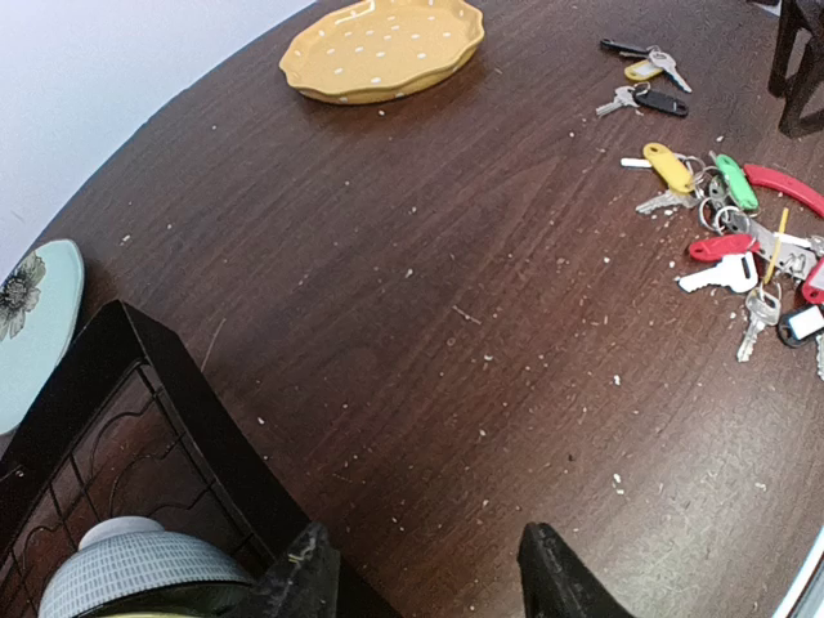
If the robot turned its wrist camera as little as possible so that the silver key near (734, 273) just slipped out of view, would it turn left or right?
left

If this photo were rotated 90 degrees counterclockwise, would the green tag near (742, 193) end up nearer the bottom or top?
top

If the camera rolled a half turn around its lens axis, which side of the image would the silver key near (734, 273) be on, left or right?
left

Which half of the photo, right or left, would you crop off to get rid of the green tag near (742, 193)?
right

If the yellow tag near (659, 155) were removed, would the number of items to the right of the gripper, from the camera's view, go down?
yes

